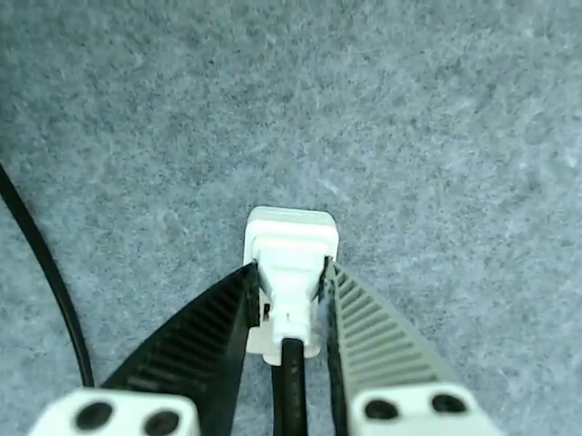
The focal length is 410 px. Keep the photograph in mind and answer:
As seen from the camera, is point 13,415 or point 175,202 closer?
point 175,202

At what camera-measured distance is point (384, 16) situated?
104mm

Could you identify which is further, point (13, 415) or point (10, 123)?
point (13, 415)

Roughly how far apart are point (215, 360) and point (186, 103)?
0.069 metres

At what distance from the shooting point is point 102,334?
5.70 inches

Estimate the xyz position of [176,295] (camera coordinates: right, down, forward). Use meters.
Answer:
(-0.038, 0.026, 0.138)

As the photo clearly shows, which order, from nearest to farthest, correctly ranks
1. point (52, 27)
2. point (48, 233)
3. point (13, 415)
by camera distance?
point (52, 27) < point (48, 233) < point (13, 415)

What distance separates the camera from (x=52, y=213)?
12.8cm

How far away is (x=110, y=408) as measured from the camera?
2.93 inches

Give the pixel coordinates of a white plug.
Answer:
(291, 238)

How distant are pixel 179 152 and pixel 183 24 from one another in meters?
0.034

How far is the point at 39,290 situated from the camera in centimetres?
13.9

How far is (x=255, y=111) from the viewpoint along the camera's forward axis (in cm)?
11.5

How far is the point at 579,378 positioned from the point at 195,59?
0.548 feet

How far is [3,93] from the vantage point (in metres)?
0.113

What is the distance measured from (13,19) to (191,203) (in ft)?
0.218

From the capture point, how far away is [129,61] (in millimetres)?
111

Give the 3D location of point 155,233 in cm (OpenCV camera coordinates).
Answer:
(-4.3, 0.5, 13.0)
